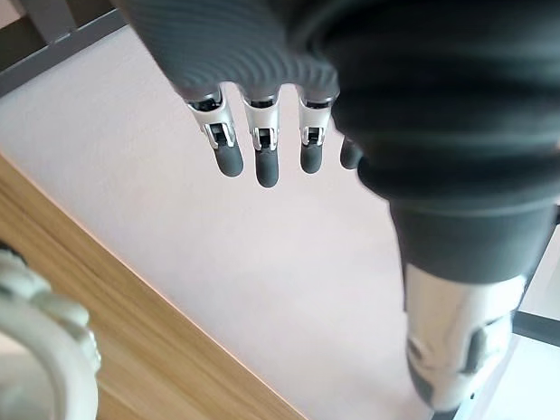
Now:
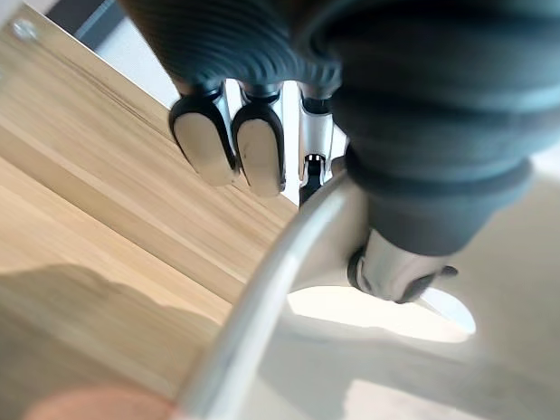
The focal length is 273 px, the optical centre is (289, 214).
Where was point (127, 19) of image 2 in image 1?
[18, 98]
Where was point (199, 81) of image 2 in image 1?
on the gripper
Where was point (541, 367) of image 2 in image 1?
out of view
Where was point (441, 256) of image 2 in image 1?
on the gripper
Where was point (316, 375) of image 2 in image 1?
out of view
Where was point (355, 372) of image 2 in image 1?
out of view
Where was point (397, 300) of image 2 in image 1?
on the gripper
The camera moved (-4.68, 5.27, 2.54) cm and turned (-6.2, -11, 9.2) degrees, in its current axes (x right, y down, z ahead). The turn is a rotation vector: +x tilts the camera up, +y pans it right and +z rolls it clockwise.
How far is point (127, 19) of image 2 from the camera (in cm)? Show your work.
In image 1: (18, 98)
Lens distortion: small
With the camera's turn undone = (18, 98) rotated by (6.2, 11, -9.2) degrees = (84, 120)
Parallax in y = 120 − 19 = 101 px
Pixels from centre = 120 − 214 = -94 px
Depth = (focal length × move down − pixels from centre × move ahead) / parallax = (273 × 5.27 − (-94) × 2.54) / 101 = (1438.71 − (-238.76)) / 101 = 1677.47 / 101 = 16.6 cm
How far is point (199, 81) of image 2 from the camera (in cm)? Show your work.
In image 1: it moves with the camera, so can't triangulate
Depth by eye ≈ 7.3 cm
